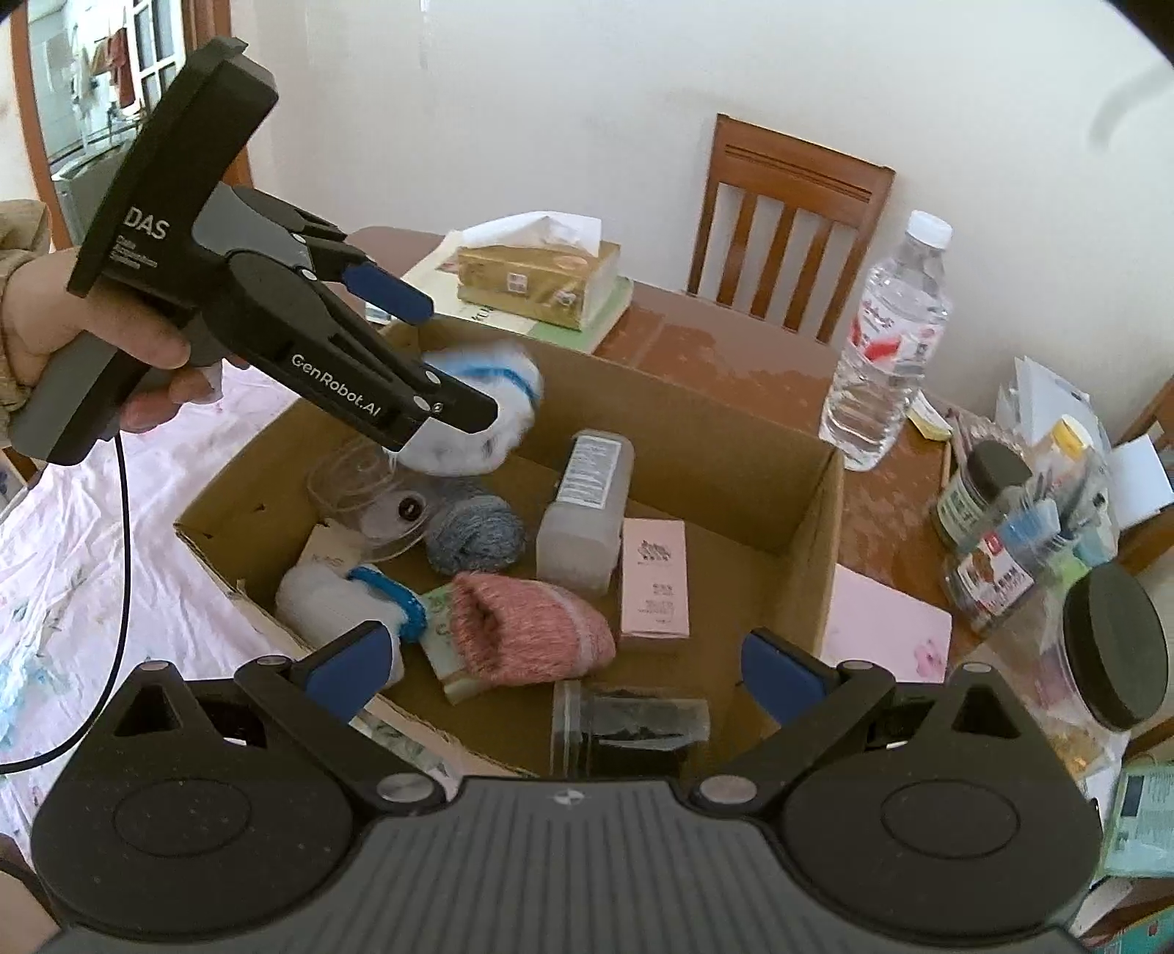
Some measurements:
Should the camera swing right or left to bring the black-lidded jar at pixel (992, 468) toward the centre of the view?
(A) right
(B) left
A
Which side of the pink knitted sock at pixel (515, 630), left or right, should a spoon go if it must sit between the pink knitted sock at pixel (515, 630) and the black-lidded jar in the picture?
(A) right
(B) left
A
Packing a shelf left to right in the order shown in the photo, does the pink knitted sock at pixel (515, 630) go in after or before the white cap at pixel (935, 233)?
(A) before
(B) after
A
